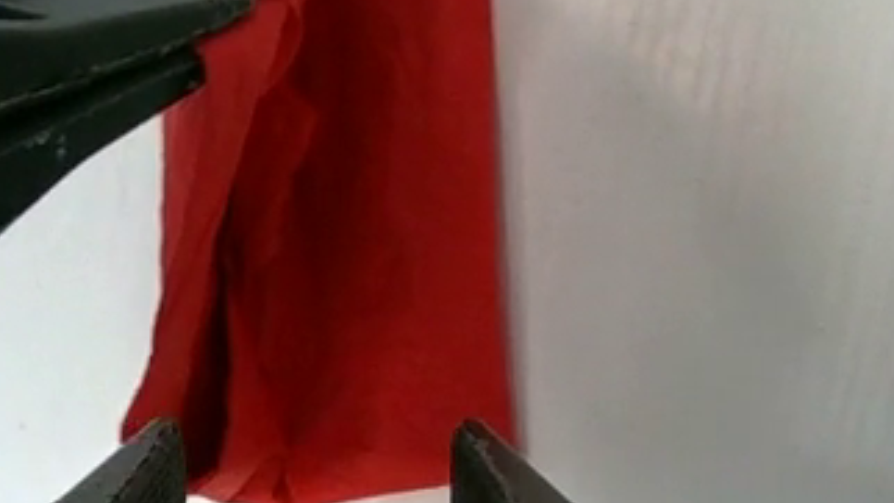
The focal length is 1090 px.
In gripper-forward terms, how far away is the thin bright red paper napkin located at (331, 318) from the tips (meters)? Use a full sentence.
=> Looking down the gripper's axis, the fingertips are behind the thin bright red paper napkin located at (331, 318) by 0.060 m.
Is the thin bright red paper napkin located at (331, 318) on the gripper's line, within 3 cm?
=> nope
